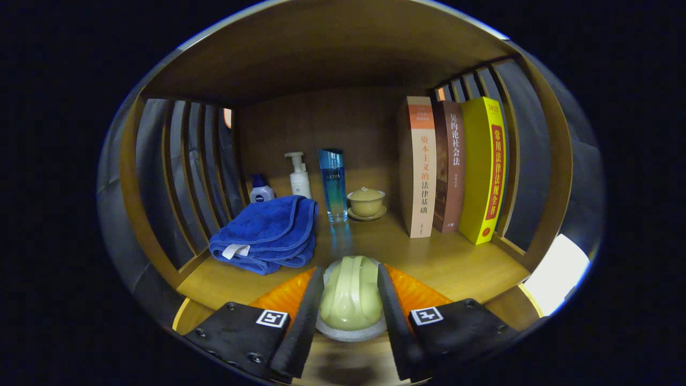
- what depth is pixel (x=433, y=101) at
- 38.0 cm.
- what depth is pixel (x=285, y=121) at
- 40.6 cm.
- what depth is pixel (x=330, y=180) at
- 40.0 cm.
- what depth is pixel (x=430, y=146) at
- 25.4 cm.
- what depth is pixel (x=393, y=175) at
- 45.8 cm.
